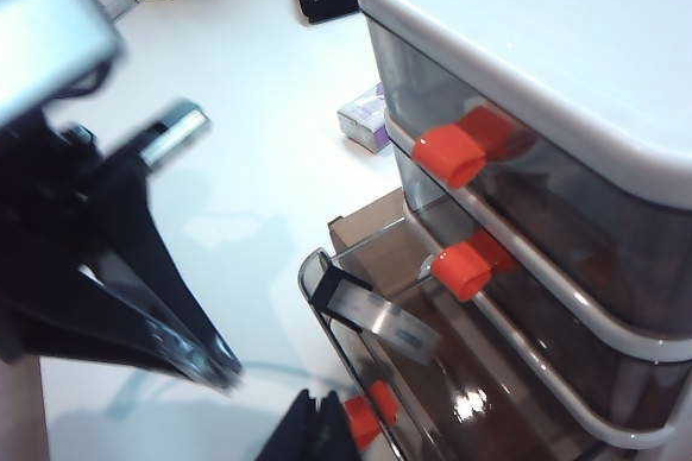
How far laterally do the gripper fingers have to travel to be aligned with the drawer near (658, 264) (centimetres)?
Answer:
right by 6.4cm
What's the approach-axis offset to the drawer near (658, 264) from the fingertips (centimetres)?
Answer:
2.3cm
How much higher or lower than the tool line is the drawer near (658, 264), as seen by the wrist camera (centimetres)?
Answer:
up by 1.7cm
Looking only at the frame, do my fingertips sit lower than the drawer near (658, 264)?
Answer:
yes
